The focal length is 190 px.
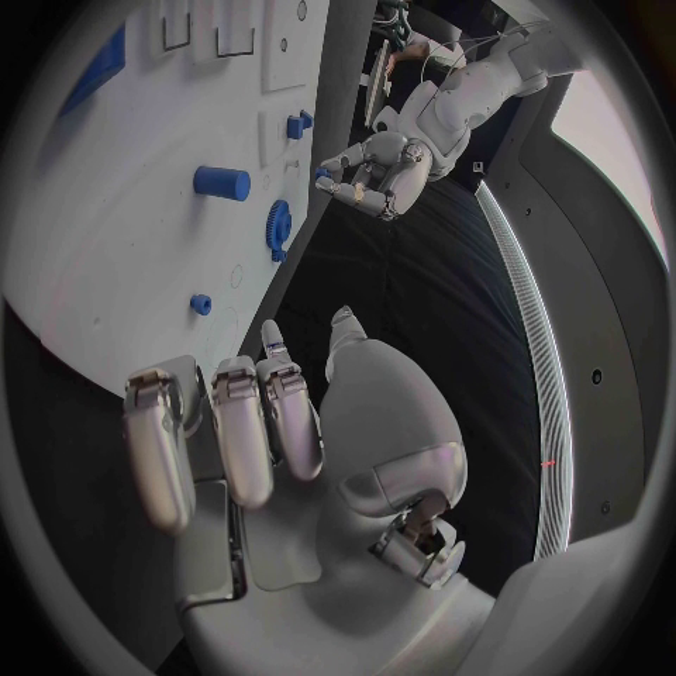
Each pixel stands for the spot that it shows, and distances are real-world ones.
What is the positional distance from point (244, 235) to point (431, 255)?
1.33 meters

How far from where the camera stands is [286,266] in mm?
382

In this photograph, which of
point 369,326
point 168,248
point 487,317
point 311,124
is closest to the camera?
point 168,248

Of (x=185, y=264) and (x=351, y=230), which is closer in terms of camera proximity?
(x=185, y=264)

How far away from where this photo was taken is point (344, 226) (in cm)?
111.7

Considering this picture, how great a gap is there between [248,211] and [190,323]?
11.3cm

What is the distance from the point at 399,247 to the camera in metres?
1.14

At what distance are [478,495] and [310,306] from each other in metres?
1.06

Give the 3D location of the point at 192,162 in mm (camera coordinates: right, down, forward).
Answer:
(-90, -90, 81)

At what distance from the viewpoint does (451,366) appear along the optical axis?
85.0cm

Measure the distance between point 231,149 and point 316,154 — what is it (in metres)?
0.29

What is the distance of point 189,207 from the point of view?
0.09 metres

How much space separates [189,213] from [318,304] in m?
0.75

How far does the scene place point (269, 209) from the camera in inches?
8.82

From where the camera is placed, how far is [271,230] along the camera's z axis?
231mm

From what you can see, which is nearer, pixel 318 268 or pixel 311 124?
pixel 311 124

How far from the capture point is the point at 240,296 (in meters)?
0.22

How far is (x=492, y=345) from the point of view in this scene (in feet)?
3.14

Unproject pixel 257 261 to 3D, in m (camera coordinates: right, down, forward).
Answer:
(-0.102, -0.083, 0.236)

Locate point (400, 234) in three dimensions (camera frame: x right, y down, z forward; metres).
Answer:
(0.472, -0.576, 1.198)

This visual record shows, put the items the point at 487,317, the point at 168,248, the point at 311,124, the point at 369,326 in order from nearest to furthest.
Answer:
1. the point at 168,248
2. the point at 311,124
3. the point at 369,326
4. the point at 487,317

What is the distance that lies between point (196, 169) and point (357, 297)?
85.1cm

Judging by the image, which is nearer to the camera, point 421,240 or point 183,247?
point 183,247
